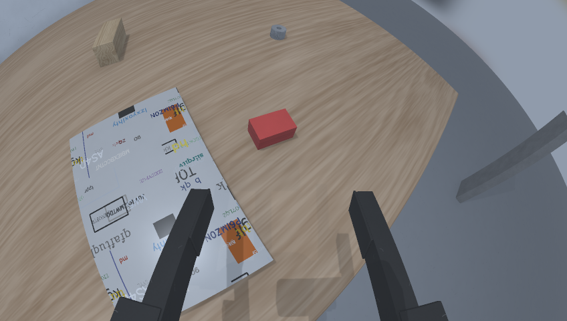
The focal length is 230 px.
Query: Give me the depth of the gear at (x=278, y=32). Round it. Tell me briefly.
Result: It's about 36 cm away.
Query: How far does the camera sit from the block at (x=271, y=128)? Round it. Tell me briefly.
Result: Looks like 26 cm.
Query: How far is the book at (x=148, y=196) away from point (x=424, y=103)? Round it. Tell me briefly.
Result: About 48 cm, straight-line.
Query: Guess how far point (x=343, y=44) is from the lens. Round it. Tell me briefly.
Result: 42 cm from the camera.
